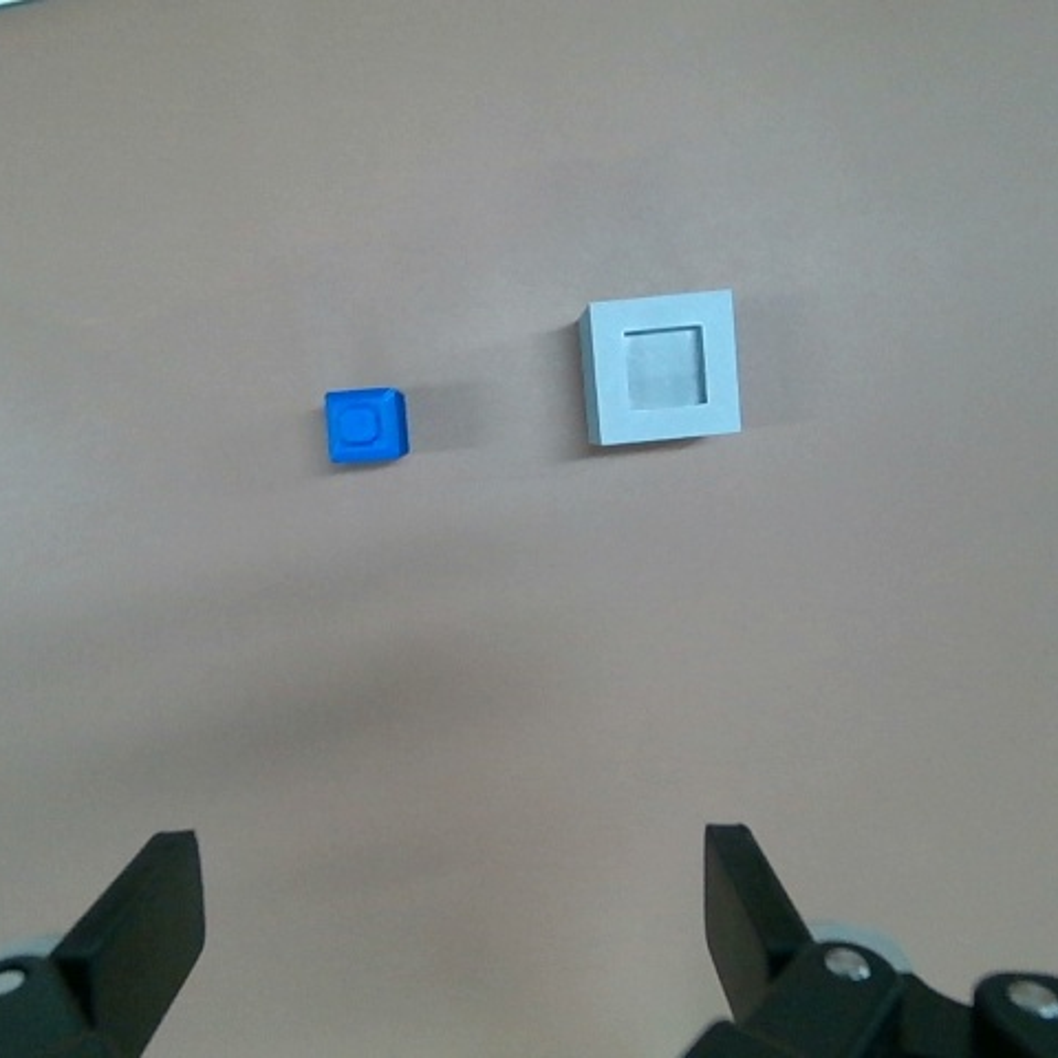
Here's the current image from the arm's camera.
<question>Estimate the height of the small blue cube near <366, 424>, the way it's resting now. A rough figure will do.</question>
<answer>about 9 cm</answer>
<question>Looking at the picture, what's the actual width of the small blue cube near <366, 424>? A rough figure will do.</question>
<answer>about 5 cm</answer>
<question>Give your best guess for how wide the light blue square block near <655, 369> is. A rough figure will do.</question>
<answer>about 10 cm</answer>
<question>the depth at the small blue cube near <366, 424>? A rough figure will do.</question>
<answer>about 53 cm</answer>
